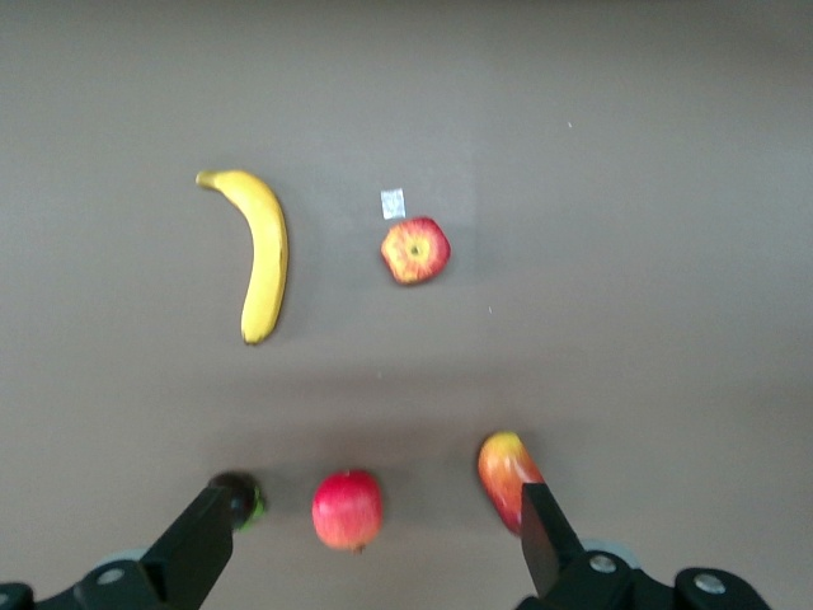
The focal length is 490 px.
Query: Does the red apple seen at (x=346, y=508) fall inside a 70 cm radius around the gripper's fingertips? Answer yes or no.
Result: Yes.
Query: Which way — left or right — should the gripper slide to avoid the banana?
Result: Right.
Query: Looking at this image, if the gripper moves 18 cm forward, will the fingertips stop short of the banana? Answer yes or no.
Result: Yes.
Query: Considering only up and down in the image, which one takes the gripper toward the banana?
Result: Up.
